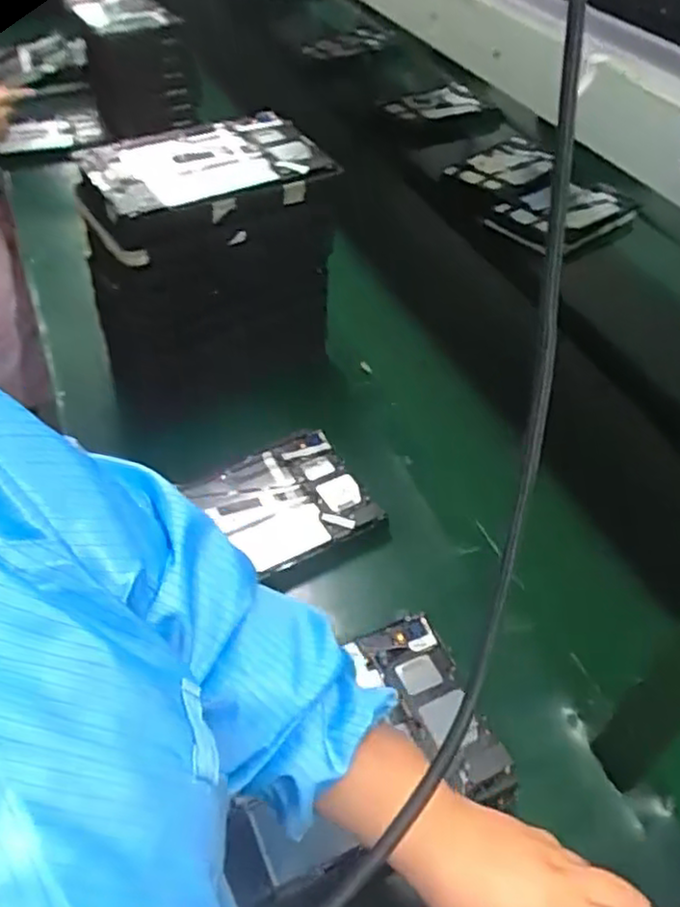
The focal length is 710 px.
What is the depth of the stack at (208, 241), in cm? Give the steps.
Edge pixels: (208, 125), (208, 398)
True size: about 32.0 cm
Apparent size = 398 - 125 = 273 px
Depth = focal length * true size / apparent size = 710 * 32.0 / 273 = 83.2 cm
